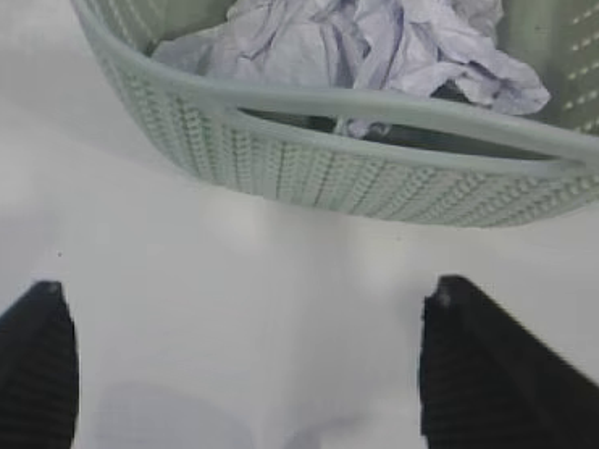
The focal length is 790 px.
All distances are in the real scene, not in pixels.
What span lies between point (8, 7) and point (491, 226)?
16.6 cm

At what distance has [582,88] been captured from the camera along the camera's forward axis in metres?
0.238

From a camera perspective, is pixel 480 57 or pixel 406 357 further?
pixel 406 357

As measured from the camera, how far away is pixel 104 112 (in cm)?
24.1

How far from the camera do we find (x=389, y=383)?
0.734ft

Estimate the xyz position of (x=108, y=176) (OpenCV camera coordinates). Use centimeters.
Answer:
(-5.7, -1.4, 23.4)

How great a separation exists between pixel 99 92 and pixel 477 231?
0.123 metres

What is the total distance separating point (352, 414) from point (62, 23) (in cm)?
15.0

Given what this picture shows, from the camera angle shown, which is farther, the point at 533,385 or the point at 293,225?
the point at 293,225

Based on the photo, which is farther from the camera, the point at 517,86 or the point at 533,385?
the point at 517,86

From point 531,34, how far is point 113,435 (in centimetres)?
17.6

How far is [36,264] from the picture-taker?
224 millimetres

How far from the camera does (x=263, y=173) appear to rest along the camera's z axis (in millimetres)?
187

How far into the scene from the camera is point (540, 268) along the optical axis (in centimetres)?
23.8

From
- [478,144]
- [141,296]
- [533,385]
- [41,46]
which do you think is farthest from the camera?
[41,46]

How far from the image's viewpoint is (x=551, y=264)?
23.9 cm

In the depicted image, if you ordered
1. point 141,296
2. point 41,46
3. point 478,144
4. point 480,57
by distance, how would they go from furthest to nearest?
point 41,46 > point 141,296 > point 480,57 > point 478,144

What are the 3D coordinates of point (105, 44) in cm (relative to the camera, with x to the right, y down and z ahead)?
(-3.7, -3.4, 14.7)

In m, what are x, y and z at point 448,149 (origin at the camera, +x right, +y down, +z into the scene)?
(0.031, -0.016, 0.167)

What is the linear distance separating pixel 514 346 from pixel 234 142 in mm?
87

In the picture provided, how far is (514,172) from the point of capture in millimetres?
161

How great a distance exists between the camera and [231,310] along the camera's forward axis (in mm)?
225

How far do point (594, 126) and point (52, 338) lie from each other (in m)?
0.172
